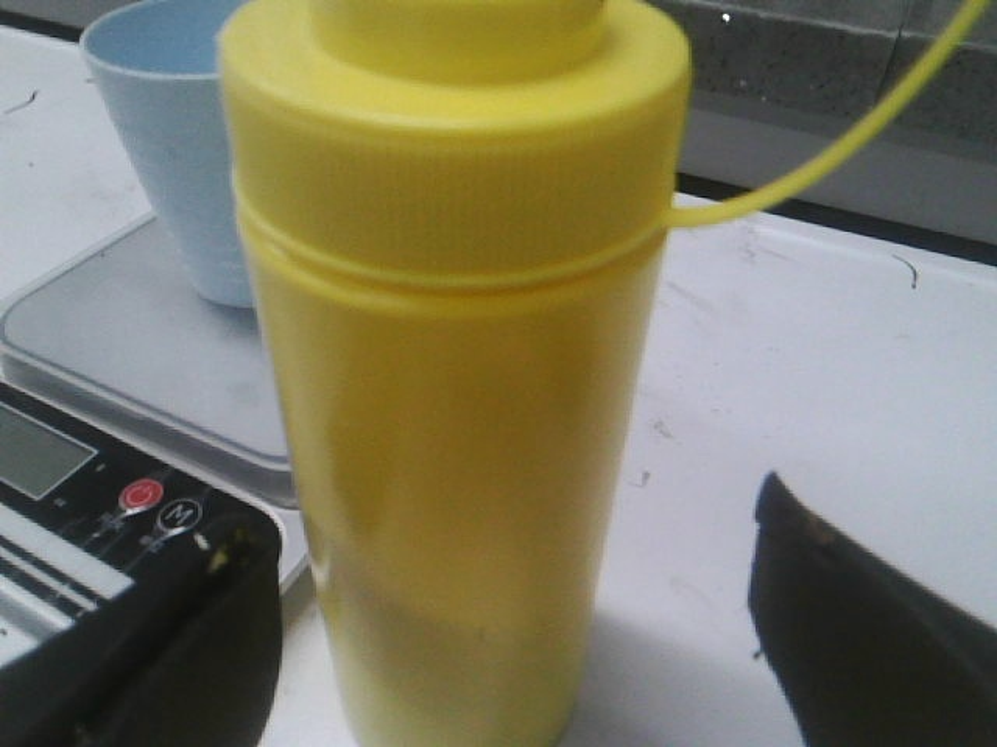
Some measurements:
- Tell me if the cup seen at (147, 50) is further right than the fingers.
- nope
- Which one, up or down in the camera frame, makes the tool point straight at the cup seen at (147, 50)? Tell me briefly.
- Camera frame says up.
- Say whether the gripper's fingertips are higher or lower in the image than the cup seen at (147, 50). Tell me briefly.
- In the image, the gripper's fingertips appear lower than the cup seen at (147, 50).
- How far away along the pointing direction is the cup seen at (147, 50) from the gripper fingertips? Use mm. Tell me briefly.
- Still 161mm.
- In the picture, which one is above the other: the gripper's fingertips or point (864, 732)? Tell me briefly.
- In the picture, the gripper's fingertips are above point (864, 732).
